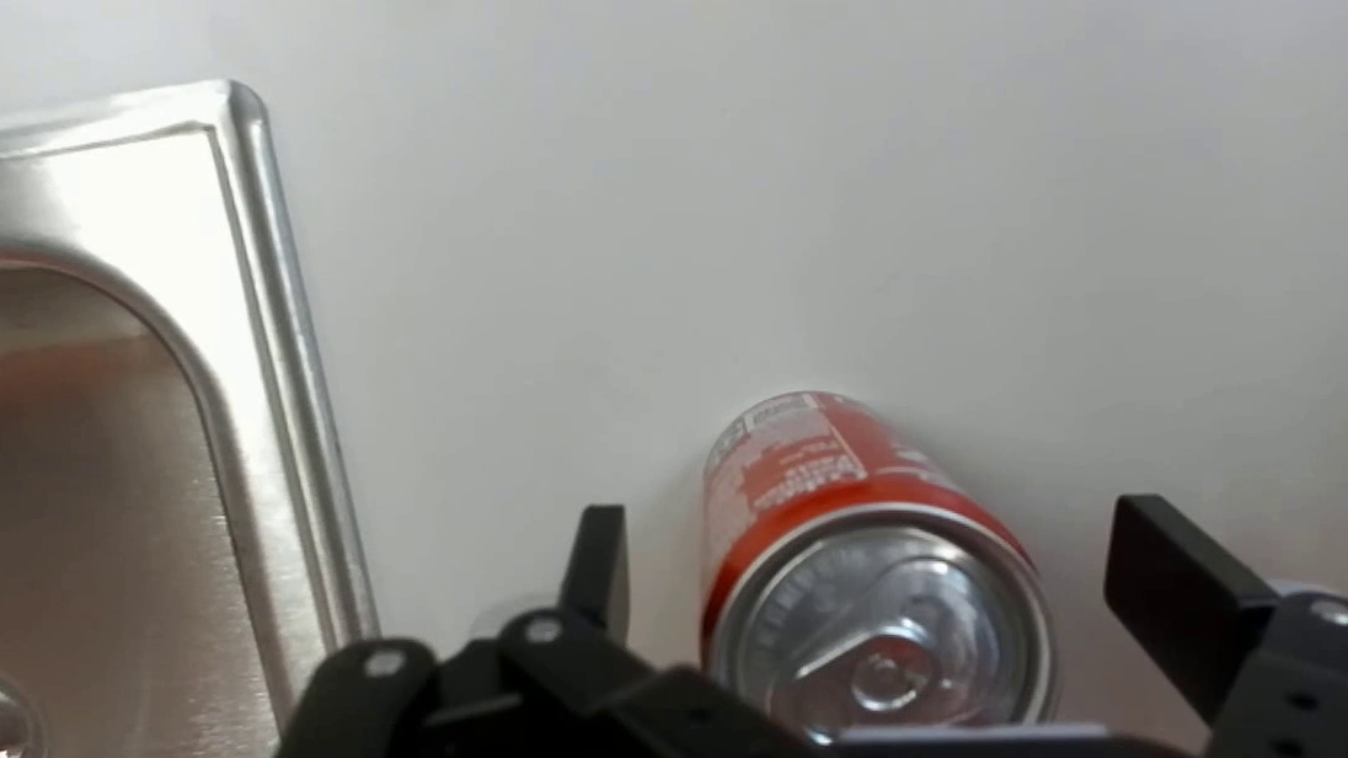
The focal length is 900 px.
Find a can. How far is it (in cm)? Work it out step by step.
Location: (873, 607)
Opposite edges: (704, 577), (1020, 546)
Apparent size = √((1020 − 704)² + (577 − 546)²) = 318 px
True size ≈ 5.0 cm
Depth = focal length × true size / apparent size = 900 × 5.0 / 318 = 14.2 cm
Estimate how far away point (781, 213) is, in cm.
22.8
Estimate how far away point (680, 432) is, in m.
0.240
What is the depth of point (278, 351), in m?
0.234
